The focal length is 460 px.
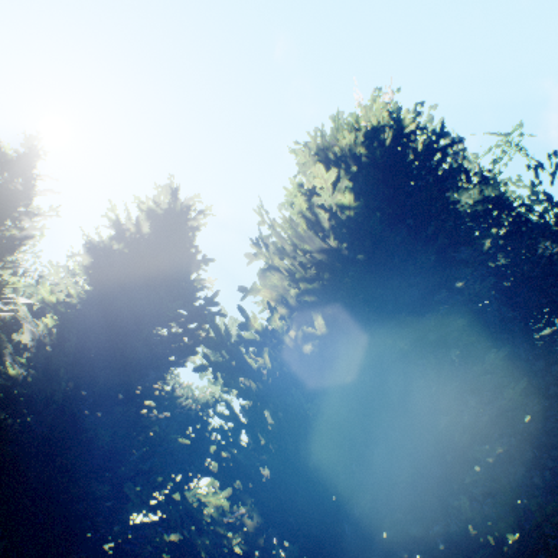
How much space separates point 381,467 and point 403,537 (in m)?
1.48

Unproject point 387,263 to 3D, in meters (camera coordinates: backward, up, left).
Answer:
(-8.82, 0.30, -2.05)

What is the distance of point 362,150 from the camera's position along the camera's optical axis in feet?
35.6

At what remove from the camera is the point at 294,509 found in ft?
21.2

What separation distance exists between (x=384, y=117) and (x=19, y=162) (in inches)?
419

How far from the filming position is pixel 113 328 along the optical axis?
8.69 meters

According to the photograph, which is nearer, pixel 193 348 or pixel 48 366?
pixel 48 366

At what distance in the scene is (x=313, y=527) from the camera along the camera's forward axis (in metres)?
6.49

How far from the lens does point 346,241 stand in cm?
959

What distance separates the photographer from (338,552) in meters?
6.39

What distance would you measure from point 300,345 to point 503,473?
13091mm

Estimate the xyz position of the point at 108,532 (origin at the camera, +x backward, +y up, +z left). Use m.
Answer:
(-7.85, -4.46, 2.99)

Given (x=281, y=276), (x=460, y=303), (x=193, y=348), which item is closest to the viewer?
(x=460, y=303)

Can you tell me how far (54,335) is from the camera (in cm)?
891

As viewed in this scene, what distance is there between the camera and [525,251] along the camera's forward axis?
922 inches

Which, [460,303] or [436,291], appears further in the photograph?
[436,291]

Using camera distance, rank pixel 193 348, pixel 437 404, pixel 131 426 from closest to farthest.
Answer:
pixel 437 404
pixel 131 426
pixel 193 348

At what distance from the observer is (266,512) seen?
21.7 ft

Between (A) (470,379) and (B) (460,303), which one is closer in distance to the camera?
(A) (470,379)

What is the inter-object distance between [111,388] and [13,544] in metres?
2.78

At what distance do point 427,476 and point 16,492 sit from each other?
236 inches

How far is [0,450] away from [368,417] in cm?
568

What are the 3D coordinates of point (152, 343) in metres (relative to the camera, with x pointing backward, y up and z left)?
(-9.26, -1.32, 2.58)
